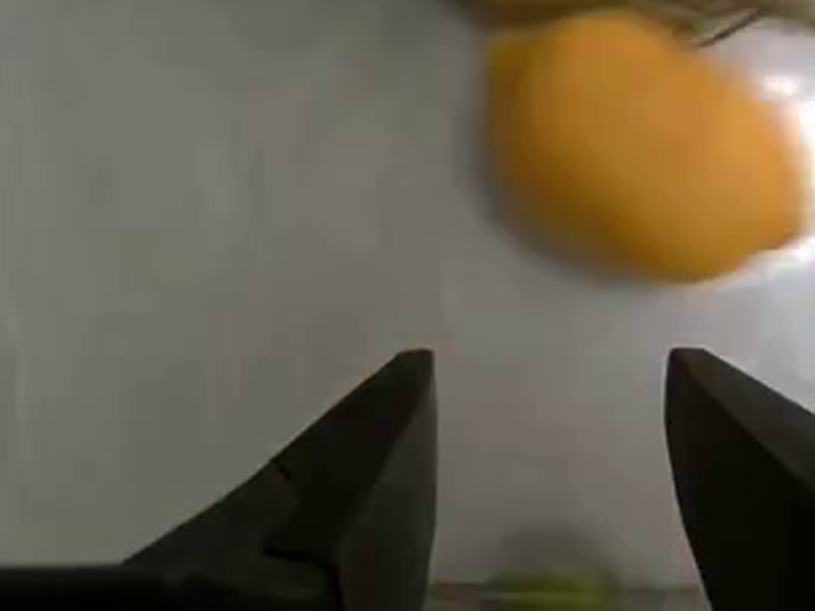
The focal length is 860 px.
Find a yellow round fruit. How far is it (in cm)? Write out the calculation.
Pixel: (646, 150)
Edge pixels: (492, 147), (797, 147)
Size in the image = 797 − 492 = 305 px
Actual size ≈ 7.0 cm
Distance from the camera = focal length × actual size / size in the image = 860 × 7.0 / 305 = 19.7 cm
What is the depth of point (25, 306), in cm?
24.5
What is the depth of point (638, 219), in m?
0.188
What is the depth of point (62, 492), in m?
0.241
